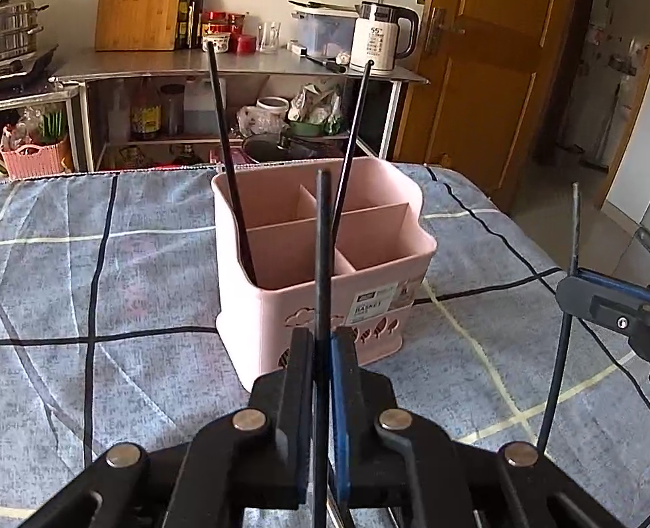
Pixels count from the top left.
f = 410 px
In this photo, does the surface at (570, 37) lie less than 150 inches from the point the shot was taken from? yes
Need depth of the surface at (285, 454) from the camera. 3.0 inches
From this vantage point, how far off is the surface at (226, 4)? 49.9 inches
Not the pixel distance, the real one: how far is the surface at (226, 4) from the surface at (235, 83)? 12.6 inches
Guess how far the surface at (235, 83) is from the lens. 56.8 inches
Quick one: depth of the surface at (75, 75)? 34.6 inches
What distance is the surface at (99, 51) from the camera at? 45.1 inches
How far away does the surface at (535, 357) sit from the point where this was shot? 13.8 inches
